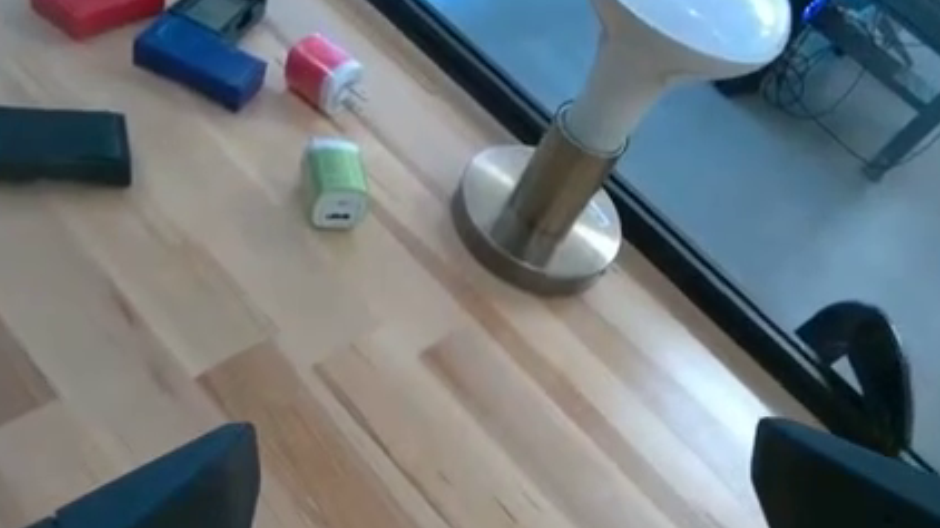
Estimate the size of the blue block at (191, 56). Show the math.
Real size ≈ 6.5 cm
Opposite edges: (144, 34), (258, 88)
Size in the image = √((258 - 144)² + (88 - 34)²) = 126 px
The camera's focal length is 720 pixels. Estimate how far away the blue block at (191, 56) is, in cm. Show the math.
Depth = focal length · real size / size in the image = 720 · 6.5 / 126 = 37.1 cm
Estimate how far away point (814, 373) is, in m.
0.419
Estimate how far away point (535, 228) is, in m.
0.397
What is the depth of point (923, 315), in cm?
232.2
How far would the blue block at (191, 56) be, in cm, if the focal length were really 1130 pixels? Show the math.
Depth = focal length · real size / size in the image = 1130 · 6.5 / 126 = 58.3 cm
